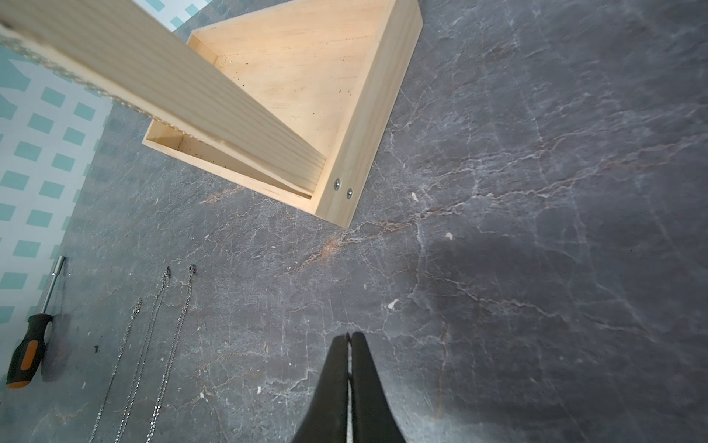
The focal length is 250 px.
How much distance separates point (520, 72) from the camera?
0.139m

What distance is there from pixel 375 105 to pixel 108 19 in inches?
4.87

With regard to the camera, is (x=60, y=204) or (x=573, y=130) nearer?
(x=573, y=130)

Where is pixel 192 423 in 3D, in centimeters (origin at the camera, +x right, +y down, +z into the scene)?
(-12.3, 15.5, 19.6)

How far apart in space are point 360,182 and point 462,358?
0.108 metres

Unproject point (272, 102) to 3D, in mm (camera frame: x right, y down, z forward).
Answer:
(-76, -104, 250)

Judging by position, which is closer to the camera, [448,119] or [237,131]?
[237,131]

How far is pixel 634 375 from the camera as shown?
0.091m

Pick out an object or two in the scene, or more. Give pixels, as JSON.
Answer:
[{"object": "black-and-orange screwdriver", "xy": [29, 347]}]

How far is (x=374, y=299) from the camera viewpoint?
14.8cm

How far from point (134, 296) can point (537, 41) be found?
43.5 cm

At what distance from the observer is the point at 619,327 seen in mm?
96

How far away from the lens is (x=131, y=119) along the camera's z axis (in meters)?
0.486

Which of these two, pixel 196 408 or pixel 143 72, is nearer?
pixel 143 72

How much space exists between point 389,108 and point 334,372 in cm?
15.3

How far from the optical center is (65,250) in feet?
1.591

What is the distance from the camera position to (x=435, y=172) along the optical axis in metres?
0.149

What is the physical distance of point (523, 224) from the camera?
0.120 metres
